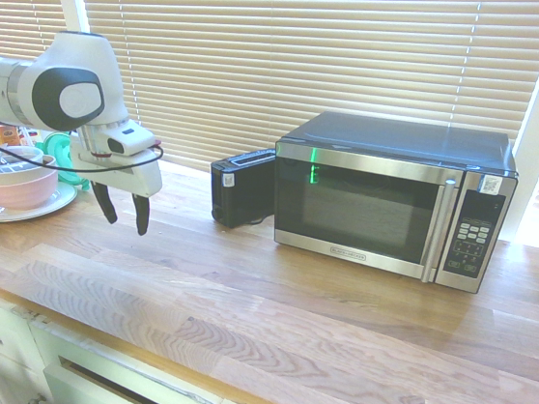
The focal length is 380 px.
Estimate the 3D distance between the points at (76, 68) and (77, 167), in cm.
23.1
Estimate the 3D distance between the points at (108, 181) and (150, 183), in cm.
10.0
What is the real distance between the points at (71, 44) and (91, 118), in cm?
10.4
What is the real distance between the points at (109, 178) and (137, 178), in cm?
7.4
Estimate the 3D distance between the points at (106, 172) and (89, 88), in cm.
17.4
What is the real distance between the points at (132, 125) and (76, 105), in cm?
12.8
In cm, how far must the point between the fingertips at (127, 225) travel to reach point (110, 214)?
4.4
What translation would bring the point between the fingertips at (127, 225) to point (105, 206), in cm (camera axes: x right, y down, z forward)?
-4.0, -3.8, -1.1
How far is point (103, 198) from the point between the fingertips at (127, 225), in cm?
6.9
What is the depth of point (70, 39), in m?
0.548
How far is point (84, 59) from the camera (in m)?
0.554
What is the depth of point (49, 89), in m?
0.504
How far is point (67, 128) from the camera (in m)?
0.543
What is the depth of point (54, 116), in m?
0.520
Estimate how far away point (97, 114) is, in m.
0.572
